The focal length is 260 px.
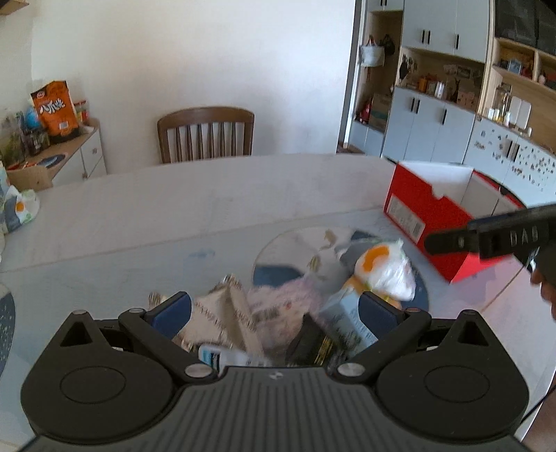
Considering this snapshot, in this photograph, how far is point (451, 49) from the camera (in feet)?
4.686

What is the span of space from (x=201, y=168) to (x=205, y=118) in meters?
0.644

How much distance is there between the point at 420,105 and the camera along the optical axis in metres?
1.984

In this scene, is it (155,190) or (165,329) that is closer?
(165,329)

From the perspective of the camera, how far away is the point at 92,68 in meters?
0.752

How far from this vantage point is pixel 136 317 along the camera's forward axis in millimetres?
84

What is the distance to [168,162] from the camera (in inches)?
44.15

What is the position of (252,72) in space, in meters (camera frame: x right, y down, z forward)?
(-0.110, -0.759, 1.072)

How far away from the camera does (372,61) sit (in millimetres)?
2442

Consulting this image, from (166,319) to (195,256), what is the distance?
255 mm

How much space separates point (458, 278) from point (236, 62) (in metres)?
1.196

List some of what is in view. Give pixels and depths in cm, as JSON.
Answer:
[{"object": "pale blue carton", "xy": [348, 323], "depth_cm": 22.3}, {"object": "foil packets", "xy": [222, 313], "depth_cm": 23.6}]

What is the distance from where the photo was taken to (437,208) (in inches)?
13.66

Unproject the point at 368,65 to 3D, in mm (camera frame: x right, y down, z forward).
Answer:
(1107, -1981, 2492)

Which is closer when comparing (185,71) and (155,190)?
(155,190)

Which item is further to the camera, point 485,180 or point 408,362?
point 485,180

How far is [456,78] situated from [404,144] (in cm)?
95.0

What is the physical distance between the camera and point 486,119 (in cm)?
138.6
